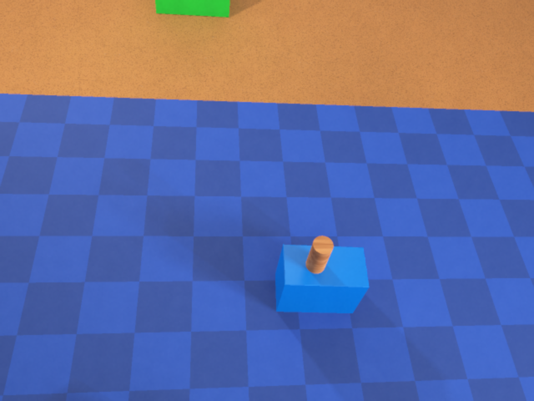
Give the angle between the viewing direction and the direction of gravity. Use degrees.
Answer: 35 deg.
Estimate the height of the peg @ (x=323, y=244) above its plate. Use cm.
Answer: 3.6 cm.
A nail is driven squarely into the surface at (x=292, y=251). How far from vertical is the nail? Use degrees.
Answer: 0 deg.
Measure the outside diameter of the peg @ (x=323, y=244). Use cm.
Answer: 1.7 cm.
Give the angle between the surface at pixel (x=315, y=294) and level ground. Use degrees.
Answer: 90 deg.
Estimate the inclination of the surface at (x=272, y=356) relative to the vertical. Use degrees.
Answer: 90 deg.
